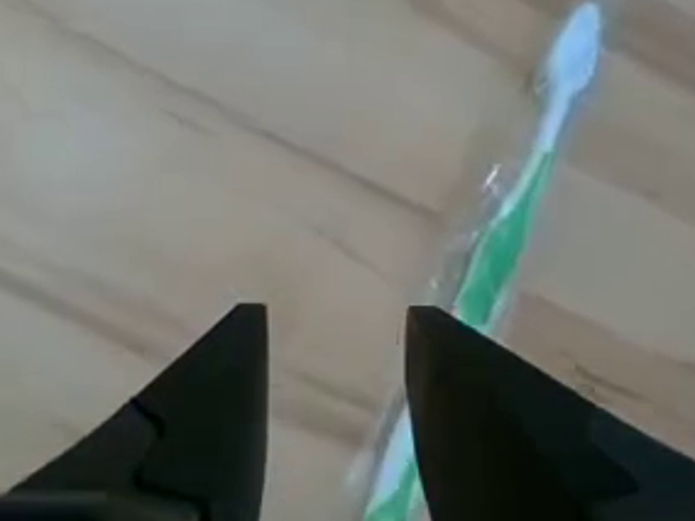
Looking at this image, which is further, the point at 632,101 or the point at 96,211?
the point at 632,101

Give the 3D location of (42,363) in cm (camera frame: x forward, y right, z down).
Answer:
(20.4, -8.0, 2.7)

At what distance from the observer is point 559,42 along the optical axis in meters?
0.26

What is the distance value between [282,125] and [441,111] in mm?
51

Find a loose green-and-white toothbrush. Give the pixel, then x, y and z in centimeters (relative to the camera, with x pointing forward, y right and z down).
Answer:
(483, 287), at (24.2, 3.9, 0.7)

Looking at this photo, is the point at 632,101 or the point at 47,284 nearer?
the point at 47,284

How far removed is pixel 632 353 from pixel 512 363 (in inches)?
7.23

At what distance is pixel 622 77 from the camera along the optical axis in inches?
10.53

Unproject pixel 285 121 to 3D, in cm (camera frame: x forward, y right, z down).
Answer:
(23.1, -1.9, -4.1)

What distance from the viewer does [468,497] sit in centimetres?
8.3

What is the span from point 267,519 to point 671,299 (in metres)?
0.14

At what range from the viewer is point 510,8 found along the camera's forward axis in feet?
0.85

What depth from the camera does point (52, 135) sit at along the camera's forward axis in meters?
0.21

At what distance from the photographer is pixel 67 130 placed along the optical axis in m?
0.21

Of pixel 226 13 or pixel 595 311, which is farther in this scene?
pixel 595 311

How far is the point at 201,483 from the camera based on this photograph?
0.06 meters

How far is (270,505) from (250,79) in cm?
12.0

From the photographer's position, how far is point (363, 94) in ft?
0.79
